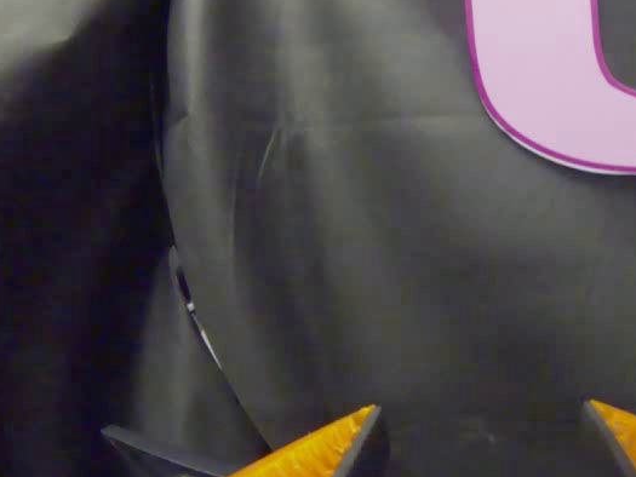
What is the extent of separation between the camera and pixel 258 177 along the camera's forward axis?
30.9 cm

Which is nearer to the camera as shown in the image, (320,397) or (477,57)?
(477,57)

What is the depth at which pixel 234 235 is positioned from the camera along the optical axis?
0.316 m

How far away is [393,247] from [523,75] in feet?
0.609

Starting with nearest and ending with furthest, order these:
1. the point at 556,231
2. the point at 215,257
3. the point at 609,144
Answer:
the point at 609,144, the point at 556,231, the point at 215,257

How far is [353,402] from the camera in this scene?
36.4 cm

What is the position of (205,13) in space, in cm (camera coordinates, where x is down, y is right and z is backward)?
(-19.5, -11.5, -26.0)

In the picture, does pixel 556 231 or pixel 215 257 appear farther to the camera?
pixel 215 257

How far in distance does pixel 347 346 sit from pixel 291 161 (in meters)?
0.191

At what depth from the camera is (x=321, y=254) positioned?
0.333 meters

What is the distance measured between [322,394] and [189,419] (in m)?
0.138

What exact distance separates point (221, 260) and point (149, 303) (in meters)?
0.082

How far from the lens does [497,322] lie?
0.305 m

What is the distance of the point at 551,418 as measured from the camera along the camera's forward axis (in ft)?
0.986

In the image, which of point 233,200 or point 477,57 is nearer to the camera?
point 477,57

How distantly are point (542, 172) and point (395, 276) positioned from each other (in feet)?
0.505

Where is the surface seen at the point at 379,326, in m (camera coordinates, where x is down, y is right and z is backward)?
(0.089, 0.052, -0.342)

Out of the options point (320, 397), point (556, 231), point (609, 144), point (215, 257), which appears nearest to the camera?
point (609, 144)

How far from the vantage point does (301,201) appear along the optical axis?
12.61 inches

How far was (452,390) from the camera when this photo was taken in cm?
33.6

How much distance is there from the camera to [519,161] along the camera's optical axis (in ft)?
0.861

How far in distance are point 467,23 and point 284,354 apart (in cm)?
34.6

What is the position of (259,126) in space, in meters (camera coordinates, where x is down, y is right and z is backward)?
(-0.096, -0.051, -0.299)
